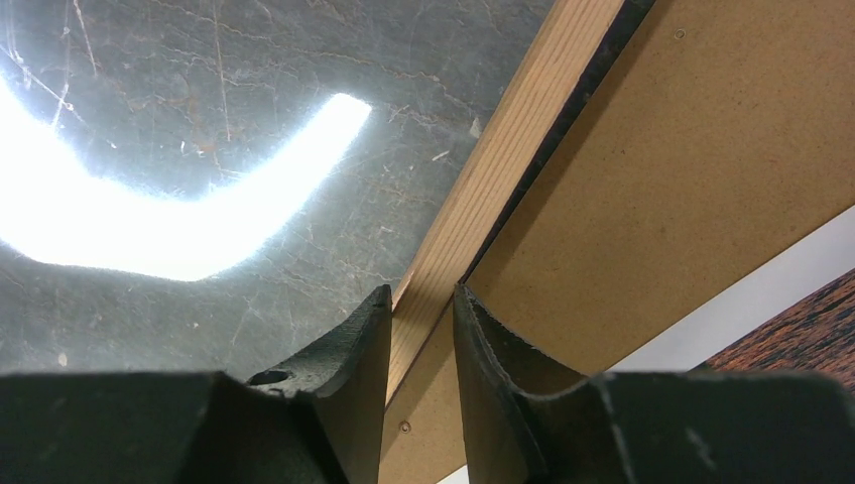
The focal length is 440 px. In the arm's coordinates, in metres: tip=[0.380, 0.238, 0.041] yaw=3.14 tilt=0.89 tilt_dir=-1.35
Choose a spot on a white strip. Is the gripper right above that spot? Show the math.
White strip: at (818, 259)
Where the gripper would land: (422, 293)
Offset right in the picture ≈ 0.126 m
Offset up in the picture ≈ 0.011 m
Picture right, in the arm's axes = (cos(yaw), sin(yaw)) = (cos(3.14), sin(3.14)) = (-1.000, 0.002)
Picture up, in the arm's axes = (-sin(yaw), cos(yaw)) = (-0.002, -1.000)
Move = offset right * picture right + offset up * picture up = 0.126 * (-1.000, 0.002) + 0.011 * (-0.002, -1.000) = (-0.126, -0.011) m
Target = tip + move = (0.380, 0.238) + (-0.126, -0.011) = (0.254, 0.227) m
Length of the move = sqrt((-0.126)^2 + (-0.011)^2) = 0.126 m
Lined up (within 0.02 m)? 0.126 >= 0.02, so no
